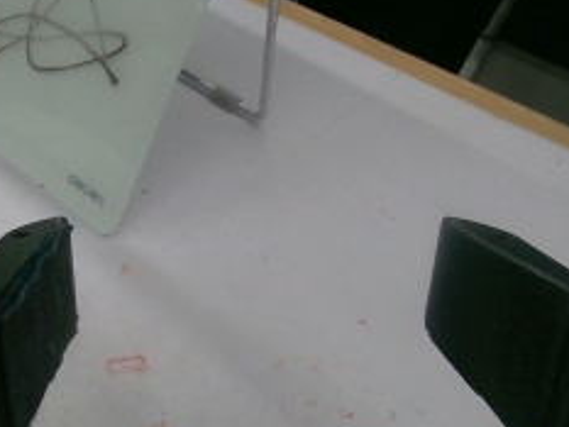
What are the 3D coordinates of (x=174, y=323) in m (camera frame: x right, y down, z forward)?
(-0.042, 0.042, 0.198)

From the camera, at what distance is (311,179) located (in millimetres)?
294

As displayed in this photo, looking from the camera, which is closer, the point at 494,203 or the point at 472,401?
the point at 472,401

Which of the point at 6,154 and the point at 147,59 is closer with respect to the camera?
the point at 147,59

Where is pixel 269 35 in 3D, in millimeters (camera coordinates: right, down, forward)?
(-8, -89, 271)

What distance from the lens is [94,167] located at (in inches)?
8.56

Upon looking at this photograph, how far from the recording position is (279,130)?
0.324 metres

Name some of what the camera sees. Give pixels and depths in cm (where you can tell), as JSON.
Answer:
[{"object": "wire stand", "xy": [267, 42]}, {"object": "scribble", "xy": [8, 1], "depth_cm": 22.7}]

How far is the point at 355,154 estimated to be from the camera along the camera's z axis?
1.065 feet

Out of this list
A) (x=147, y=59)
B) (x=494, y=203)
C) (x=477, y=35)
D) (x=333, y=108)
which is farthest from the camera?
(x=477, y=35)

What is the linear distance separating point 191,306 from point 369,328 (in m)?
0.074

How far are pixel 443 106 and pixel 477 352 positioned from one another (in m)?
0.343

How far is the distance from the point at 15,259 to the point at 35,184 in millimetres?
174

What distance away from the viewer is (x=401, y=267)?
259 millimetres

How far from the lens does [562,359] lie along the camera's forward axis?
76 mm

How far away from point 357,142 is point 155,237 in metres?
0.157

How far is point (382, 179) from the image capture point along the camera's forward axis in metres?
0.312

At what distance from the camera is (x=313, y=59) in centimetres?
41.7
